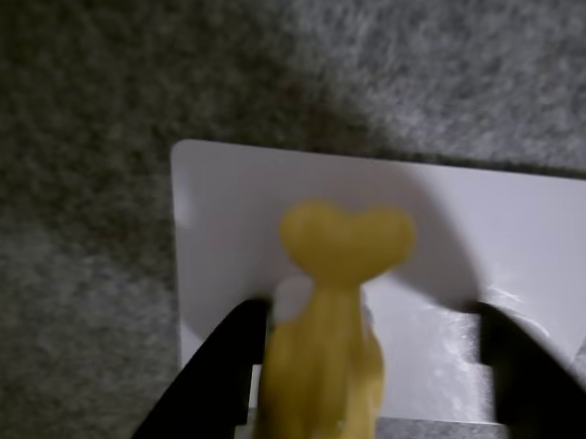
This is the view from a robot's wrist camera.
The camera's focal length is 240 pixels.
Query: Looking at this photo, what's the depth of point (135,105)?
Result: I'd say 0.082 m.
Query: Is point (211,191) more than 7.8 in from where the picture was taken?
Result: Nope
